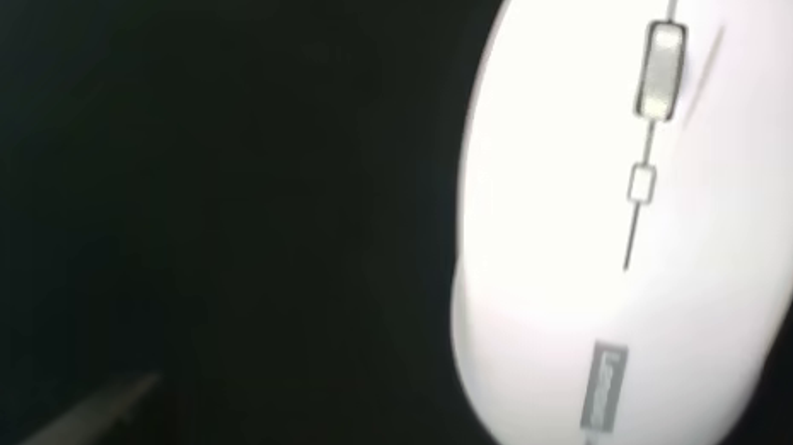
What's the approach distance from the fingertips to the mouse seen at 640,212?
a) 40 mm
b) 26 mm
a)

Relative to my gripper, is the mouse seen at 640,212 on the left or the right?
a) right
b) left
a)

